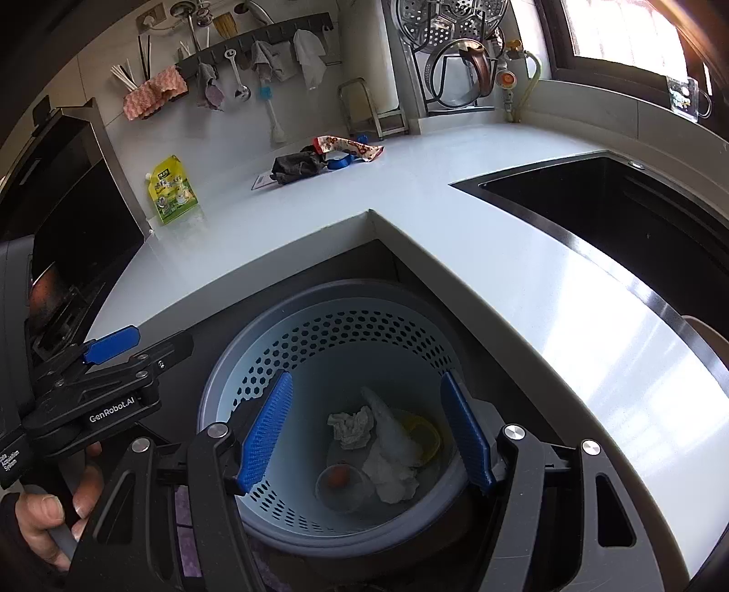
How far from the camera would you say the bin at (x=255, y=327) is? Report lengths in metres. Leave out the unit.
0.300

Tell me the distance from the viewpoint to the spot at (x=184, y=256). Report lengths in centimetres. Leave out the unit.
35.2

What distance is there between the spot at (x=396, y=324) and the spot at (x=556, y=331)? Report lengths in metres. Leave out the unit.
0.200

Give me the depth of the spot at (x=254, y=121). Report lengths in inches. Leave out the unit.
23.9

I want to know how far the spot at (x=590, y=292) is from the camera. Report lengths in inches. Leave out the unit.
5.3

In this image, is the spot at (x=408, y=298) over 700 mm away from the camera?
No

